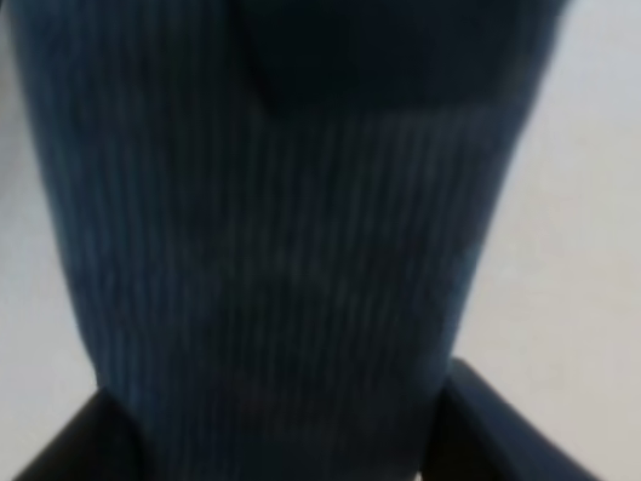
> Is the gap between the camera and the point at x=577, y=24 smaller than 200 millimetres? (Y/N)
N
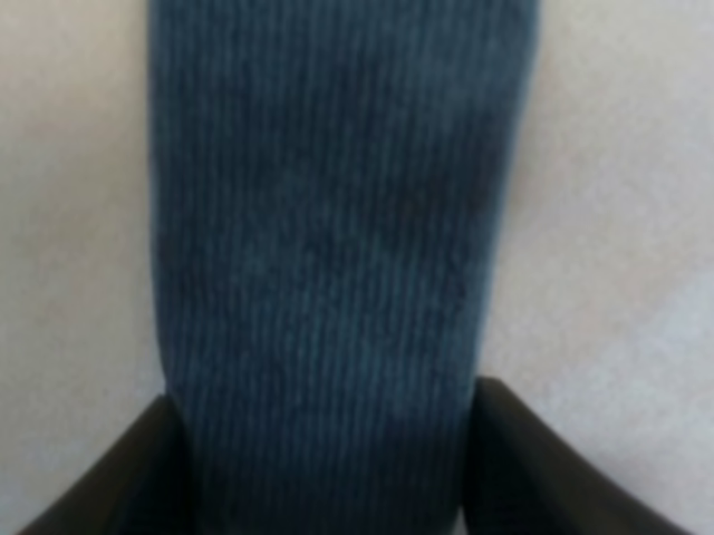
> Is the gap between the camera and the point at x=379, y=270 smaller than 210 millimetres? (Y/N)
Y
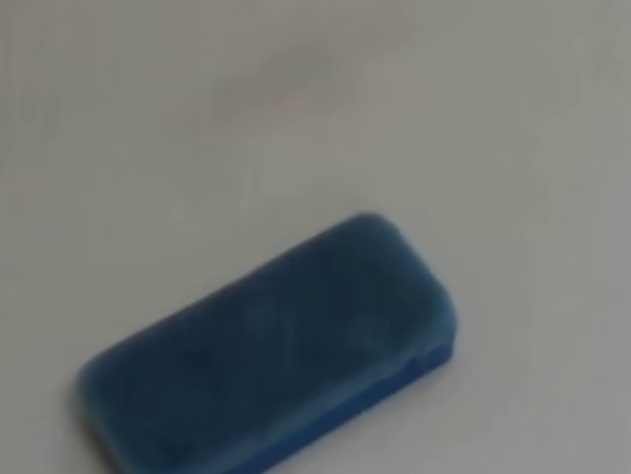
> Is the gap between the camera and the point at x=314, y=3 smaller than 300 millimetres? (Y/N)
N
